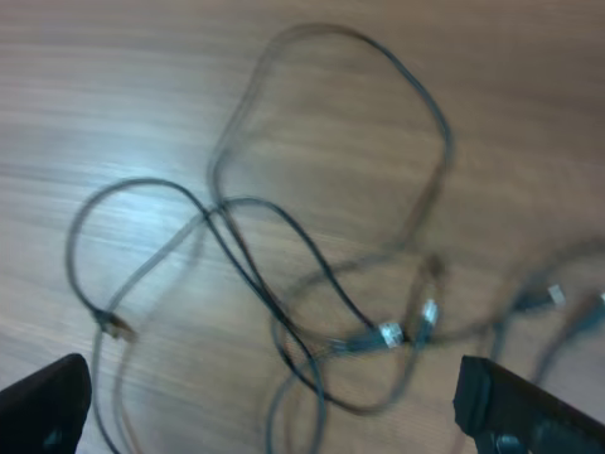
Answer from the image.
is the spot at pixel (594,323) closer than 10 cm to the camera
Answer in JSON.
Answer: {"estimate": false}
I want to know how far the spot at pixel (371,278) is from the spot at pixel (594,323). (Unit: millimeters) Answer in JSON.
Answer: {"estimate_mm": 147}
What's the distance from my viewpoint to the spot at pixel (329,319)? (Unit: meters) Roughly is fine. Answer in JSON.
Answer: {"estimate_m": 0.31}
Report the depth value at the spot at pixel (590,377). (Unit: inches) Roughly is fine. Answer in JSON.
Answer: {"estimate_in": 11}
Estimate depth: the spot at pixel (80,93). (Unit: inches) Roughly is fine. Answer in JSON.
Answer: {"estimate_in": 15}
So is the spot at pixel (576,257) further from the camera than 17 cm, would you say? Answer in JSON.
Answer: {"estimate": true}
